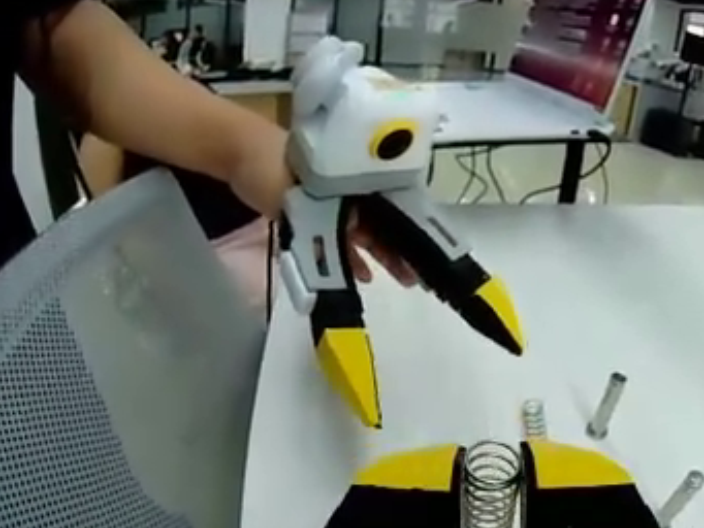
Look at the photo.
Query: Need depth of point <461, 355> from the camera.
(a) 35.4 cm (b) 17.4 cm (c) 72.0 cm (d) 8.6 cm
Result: a
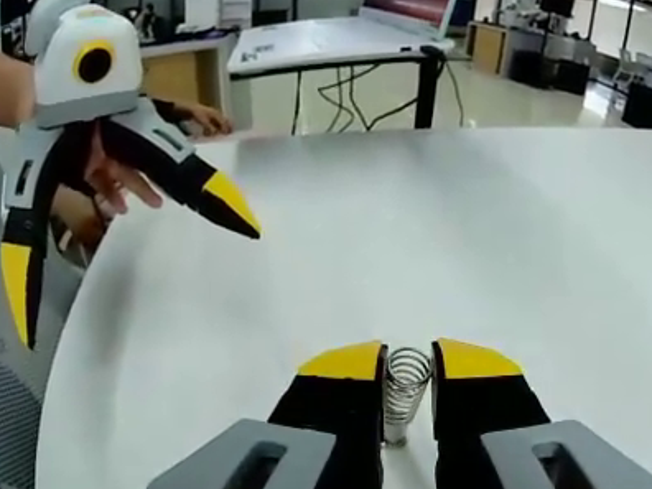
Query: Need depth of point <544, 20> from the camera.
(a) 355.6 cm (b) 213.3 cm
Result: a
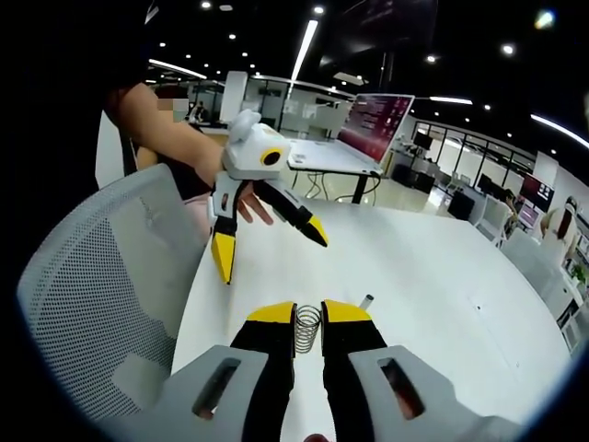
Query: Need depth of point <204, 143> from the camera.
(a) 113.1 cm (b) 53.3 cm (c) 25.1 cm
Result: c
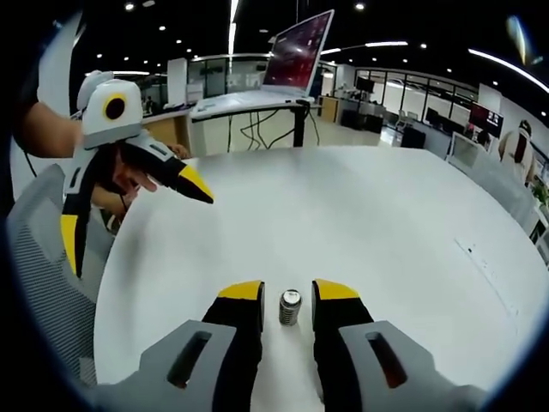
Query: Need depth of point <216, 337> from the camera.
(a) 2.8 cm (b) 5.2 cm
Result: b
